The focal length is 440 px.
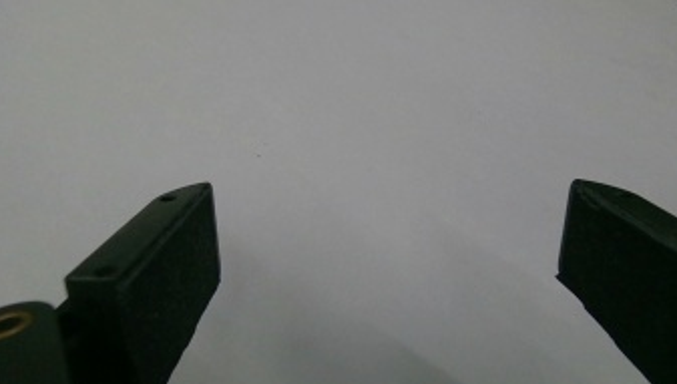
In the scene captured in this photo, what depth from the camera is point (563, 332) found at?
140mm

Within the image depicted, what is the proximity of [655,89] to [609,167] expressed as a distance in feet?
0.303

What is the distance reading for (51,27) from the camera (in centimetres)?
18.8

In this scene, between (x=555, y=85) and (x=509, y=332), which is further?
(x=555, y=85)

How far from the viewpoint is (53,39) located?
184mm

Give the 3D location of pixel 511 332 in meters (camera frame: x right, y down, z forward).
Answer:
(0.054, 0.044, 0.137)

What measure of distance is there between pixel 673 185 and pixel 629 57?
111 mm

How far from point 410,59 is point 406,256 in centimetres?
11.5

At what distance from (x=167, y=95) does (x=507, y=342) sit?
0.501ft

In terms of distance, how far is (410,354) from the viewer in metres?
0.127

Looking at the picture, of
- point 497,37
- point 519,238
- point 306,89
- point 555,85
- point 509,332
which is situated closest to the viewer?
point 509,332

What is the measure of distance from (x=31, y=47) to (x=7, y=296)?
4.40 inches

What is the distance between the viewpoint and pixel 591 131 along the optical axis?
0.679 ft

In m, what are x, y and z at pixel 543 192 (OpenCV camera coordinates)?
(0.084, 0.000, 0.177)

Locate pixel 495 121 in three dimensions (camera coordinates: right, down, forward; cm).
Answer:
(7.3, -3.3, 20.0)

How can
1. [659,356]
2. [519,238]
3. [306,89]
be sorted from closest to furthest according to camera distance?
1. [659,356]
2. [519,238]
3. [306,89]

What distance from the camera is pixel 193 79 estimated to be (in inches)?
7.22

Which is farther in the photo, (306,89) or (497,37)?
(497,37)

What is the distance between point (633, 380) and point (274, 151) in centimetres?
14.1

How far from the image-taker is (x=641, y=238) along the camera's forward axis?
0.071 m

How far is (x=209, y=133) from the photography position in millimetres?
166

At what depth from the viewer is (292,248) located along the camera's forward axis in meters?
0.142

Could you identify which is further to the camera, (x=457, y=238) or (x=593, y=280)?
(x=457, y=238)
